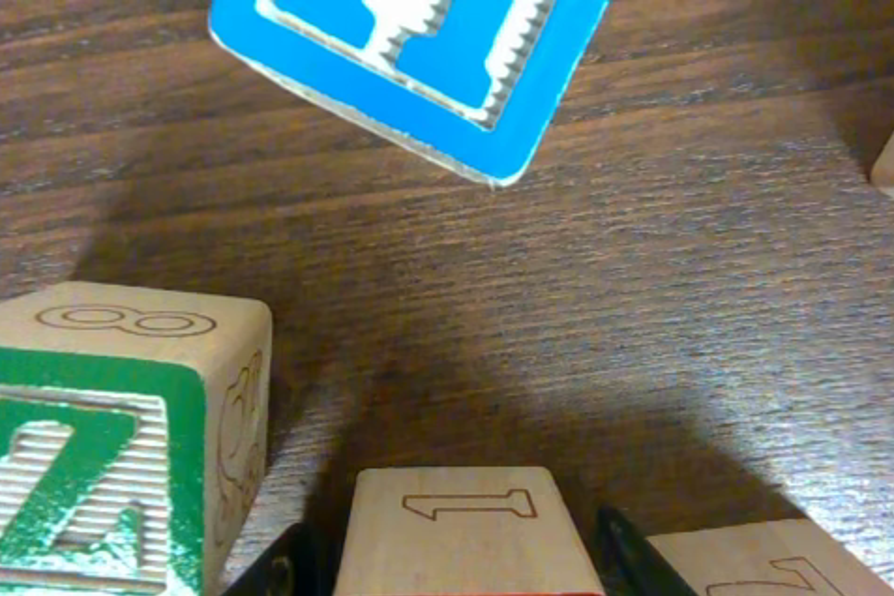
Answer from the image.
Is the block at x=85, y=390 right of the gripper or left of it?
The answer is left.
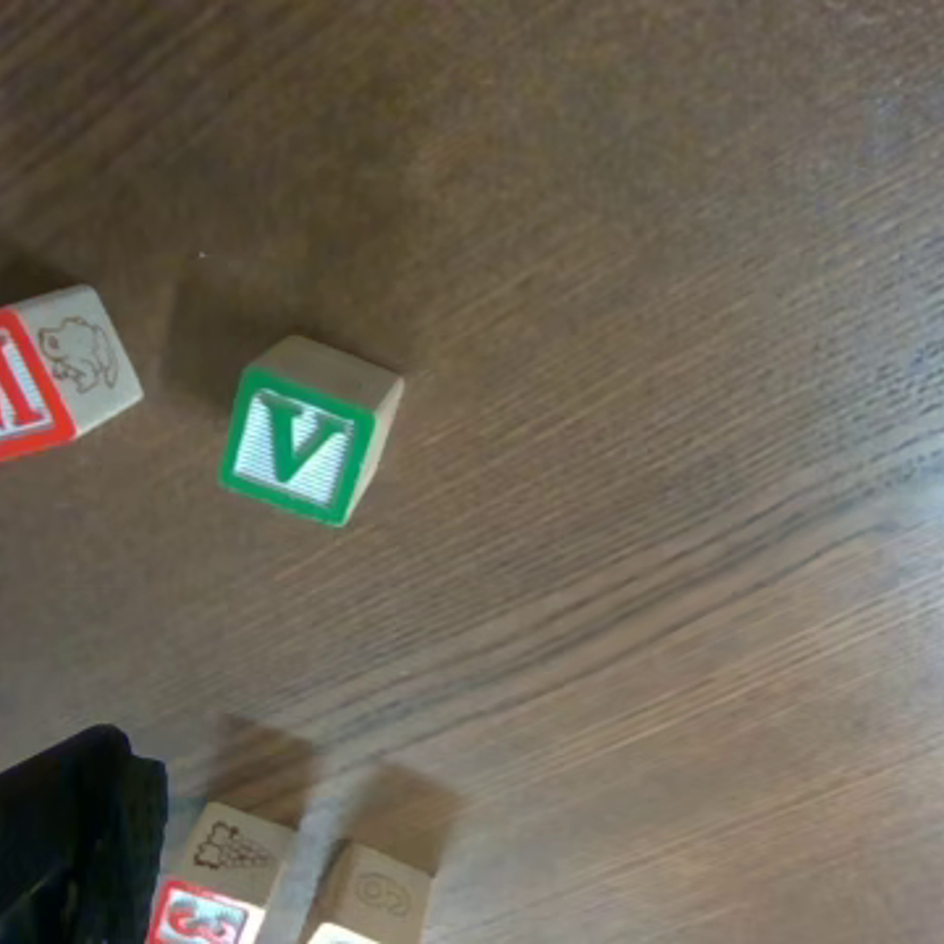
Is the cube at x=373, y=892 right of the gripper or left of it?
The answer is left.
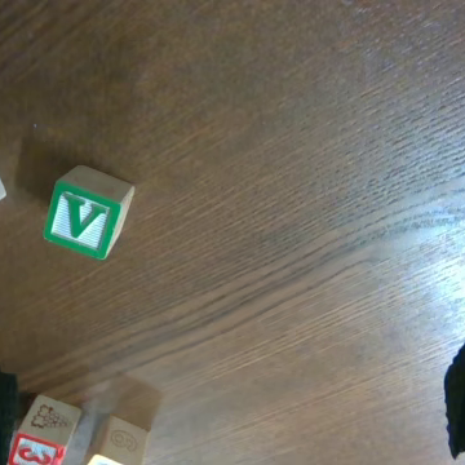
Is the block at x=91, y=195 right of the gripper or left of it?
The answer is left.
